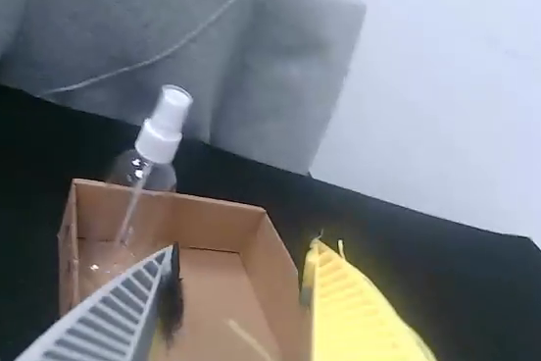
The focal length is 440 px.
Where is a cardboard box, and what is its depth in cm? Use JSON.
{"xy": [238, 271], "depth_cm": 37.9}
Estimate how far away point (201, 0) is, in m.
0.395
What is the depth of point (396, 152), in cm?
83.6
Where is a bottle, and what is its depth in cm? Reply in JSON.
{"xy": [144, 168], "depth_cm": 27.2}
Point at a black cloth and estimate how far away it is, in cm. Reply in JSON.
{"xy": [3, 151], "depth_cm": 37.5}
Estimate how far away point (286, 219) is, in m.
0.469
